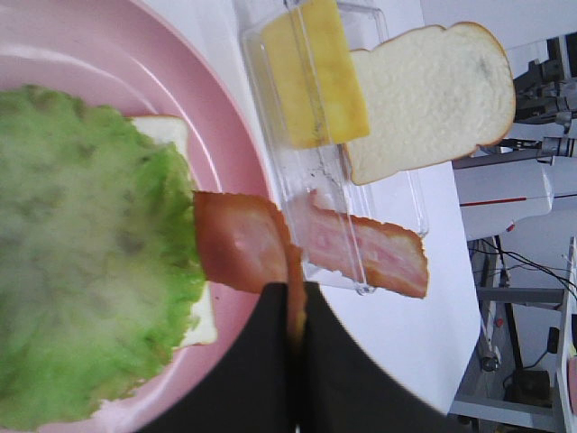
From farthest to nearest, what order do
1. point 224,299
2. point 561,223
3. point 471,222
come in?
1. point 561,223
2. point 471,222
3. point 224,299

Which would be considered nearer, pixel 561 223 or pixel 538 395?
pixel 561 223

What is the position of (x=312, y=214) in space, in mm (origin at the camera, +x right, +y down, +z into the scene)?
(17, 12, 297)

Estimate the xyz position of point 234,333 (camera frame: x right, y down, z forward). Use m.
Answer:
(-0.027, 0.071, 0.233)

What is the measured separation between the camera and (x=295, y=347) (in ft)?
0.304

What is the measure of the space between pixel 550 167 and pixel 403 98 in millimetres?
1510

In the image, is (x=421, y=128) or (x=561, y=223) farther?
(x=561, y=223)

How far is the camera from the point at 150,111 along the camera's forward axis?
215 mm

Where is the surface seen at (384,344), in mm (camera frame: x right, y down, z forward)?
(91, 136, 414)

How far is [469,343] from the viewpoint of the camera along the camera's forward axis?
2.035 feet

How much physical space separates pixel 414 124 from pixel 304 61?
0.411 feet

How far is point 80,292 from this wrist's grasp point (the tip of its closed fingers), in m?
0.083

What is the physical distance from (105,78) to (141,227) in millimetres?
71

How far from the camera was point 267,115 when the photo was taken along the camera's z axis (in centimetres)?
29.8

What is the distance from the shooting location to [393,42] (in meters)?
0.341

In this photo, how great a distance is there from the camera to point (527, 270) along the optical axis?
3152mm

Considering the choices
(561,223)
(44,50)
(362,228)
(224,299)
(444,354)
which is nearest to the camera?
(44,50)

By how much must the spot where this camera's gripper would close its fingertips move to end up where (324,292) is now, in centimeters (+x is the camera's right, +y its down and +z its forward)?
(2.9, 4.2, 22.1)

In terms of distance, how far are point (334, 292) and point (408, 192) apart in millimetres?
109

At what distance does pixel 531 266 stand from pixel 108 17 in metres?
3.495

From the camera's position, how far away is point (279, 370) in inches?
3.05

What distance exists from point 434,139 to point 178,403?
1.047ft

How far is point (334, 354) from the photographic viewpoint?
8.2 centimetres

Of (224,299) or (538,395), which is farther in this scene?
(538,395)

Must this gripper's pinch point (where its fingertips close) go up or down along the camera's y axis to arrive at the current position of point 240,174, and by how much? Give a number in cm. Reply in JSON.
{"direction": "up", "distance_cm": 4.4}

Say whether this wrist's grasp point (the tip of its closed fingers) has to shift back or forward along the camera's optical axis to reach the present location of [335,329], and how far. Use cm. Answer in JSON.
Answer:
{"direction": "back", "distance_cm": 3.0}

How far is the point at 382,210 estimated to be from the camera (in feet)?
1.375
